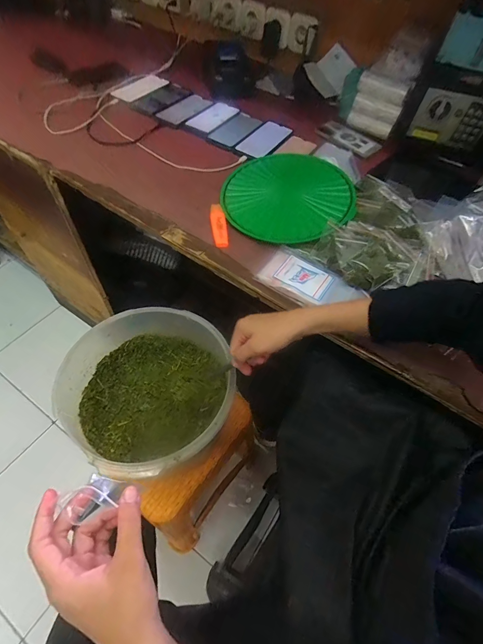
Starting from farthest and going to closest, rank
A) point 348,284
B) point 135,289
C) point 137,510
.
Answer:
point 135,289
point 348,284
point 137,510

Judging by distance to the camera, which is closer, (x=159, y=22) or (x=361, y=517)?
(x=361, y=517)

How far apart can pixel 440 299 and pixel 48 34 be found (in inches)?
65.23

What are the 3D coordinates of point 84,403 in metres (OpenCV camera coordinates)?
(-0.244, 0.128, 0.488)

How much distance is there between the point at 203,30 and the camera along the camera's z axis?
0.964m

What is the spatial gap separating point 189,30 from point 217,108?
1.510 ft

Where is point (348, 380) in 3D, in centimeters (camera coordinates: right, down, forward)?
(17.6, 9.6, 51.4)

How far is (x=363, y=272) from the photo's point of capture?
505mm

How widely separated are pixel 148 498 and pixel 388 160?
0.912m

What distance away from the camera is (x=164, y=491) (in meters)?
0.564

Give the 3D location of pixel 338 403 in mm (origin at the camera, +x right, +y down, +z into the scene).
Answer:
(160, 134, 515)

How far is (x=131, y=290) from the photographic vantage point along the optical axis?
1245 mm

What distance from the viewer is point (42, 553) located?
0.826 feet

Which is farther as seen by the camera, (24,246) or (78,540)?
(24,246)

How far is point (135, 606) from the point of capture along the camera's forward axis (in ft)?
0.785

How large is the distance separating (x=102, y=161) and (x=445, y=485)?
0.902m

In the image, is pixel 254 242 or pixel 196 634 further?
pixel 254 242

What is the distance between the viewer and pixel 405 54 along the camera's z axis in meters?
0.702

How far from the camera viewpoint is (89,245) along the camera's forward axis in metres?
1.158

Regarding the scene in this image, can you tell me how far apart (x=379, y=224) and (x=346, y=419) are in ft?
1.153

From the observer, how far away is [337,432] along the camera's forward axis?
0.500 metres

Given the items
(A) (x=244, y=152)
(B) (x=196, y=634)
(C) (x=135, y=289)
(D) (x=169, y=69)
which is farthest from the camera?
(C) (x=135, y=289)

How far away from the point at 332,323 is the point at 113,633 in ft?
1.156
